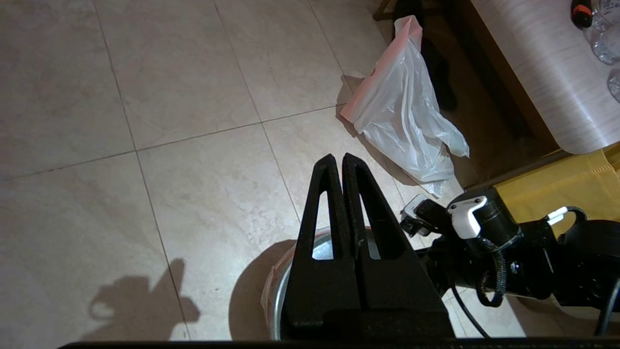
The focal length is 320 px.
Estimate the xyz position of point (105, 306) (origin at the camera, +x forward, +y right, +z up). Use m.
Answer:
(0.619, -0.403, -0.253)

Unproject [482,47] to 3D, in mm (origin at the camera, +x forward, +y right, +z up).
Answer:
(1047, 580, 436)

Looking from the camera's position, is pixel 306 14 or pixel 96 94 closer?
pixel 96 94

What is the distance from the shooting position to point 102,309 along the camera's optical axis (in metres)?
0.62

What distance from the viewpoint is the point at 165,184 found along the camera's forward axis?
0.73m

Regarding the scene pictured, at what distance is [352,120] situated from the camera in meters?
0.83

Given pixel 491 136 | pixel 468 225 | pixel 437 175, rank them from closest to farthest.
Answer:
pixel 468 225
pixel 437 175
pixel 491 136

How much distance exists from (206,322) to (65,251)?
317 millimetres

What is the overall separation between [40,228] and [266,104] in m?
0.57

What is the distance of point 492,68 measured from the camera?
3.387ft

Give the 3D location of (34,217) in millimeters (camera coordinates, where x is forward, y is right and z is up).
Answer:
(636, -557, -80)

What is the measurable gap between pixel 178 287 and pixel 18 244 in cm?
31.3

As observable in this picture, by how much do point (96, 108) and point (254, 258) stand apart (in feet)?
1.68

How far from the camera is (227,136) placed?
2.643 feet

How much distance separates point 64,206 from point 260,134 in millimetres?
457

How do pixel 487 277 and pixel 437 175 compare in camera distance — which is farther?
pixel 437 175

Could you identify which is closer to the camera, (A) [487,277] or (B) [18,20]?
(A) [487,277]

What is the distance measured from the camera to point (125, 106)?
29.96 inches

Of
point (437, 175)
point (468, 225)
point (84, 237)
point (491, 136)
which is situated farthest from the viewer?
point (491, 136)

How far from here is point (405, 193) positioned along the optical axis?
0.87m

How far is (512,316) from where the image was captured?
0.84m

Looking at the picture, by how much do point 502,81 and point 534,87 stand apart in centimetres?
45.6

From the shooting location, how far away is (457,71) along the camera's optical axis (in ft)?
3.49
